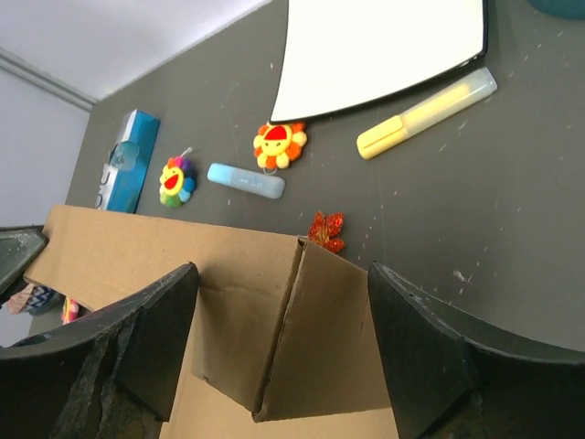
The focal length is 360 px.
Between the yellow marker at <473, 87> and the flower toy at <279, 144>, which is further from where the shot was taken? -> the flower toy
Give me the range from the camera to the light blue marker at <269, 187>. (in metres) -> about 0.381 meters
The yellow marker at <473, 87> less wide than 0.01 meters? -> no
